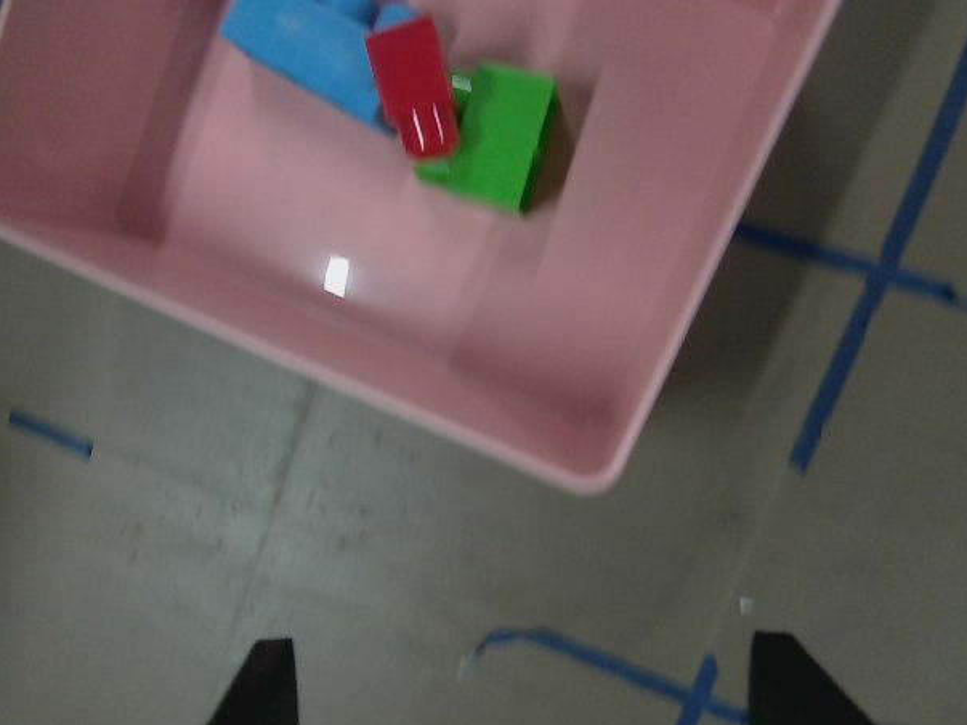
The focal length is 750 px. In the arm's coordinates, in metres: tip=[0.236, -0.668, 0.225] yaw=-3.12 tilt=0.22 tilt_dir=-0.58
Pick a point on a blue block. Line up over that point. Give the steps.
Blue block: at (308, 40)
Where the gripper would land: (571, 499)
Offset right in the image ≈ -0.116 m
Offset up in the image ≈ 0.230 m
Image right, in the arm's axes = (cos(yaw), sin(yaw)) = (cos(-3.12), sin(-3.12)) = (-1.000, -0.022)
Image up, in the arm's axes = (-sin(yaw), cos(yaw)) = (0.022, -1.000)
Move = offset right · image right + offset up · image up = -0.116 · (-1.000, -0.022) + 0.230 · (0.022, -1.000) = (0.121, -0.227) m
Goal = tip + move = (0.236, -0.668) + (0.121, -0.227) = (0.357, -0.895) m
Distance to move = √(0.121² + (-0.227)²) = 0.257 m
Already lined up (within 0.02 m)? 0.257 ≥ 0.02, so no
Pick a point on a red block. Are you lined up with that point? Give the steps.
Red block: at (408, 63)
Where the gripper would land: (571, 499)
Offset right in the image ≈ -0.063 m
Offset up in the image ≈ 0.205 m
Image right, in the arm's axes = (cos(yaw), sin(yaw)) = (cos(-3.12), sin(-3.12)) = (-1.000, -0.022)
Image up, in the arm's axes = (-sin(yaw), cos(yaw)) = (0.022, -1.000)
Move = offset right · image right + offset up · image up = -0.063 · (-1.000, -0.022) + 0.205 · (0.022, -1.000) = (0.068, -0.204) m
Goal = tip + move = (0.236, -0.668) + (0.068, -0.204) = (0.304, -0.872) m
Distance to move = √(0.068² + (-0.204)²) = 0.215 m
Lined up (within 0.02 m)? 0.215 ≥ 0.02, so no
